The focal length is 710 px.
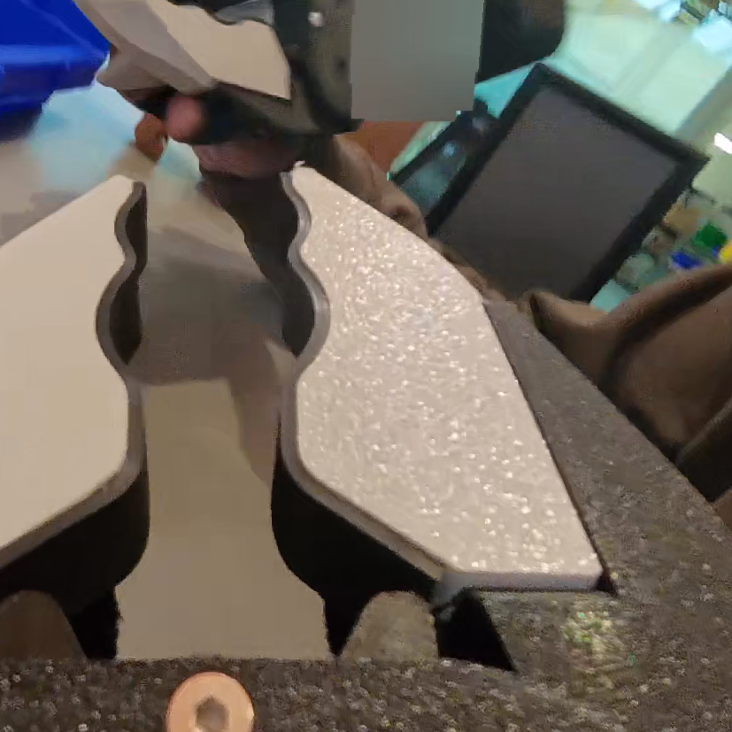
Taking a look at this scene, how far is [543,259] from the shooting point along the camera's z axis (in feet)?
3.460

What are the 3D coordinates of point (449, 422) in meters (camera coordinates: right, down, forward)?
(0.008, 0.005, 0.083)

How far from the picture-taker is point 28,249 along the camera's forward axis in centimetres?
9.6

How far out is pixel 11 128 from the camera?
0.369 meters

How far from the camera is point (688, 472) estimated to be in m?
0.380

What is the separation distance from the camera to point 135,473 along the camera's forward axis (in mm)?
72

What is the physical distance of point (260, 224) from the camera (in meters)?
0.392

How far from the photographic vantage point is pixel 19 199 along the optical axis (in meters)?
0.318

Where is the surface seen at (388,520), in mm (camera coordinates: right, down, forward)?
(1, 13, 73)

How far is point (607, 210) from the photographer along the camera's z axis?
3.339ft

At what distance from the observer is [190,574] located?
23.0 centimetres

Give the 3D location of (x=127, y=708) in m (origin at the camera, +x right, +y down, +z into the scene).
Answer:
(-0.018, 0.023, 0.053)
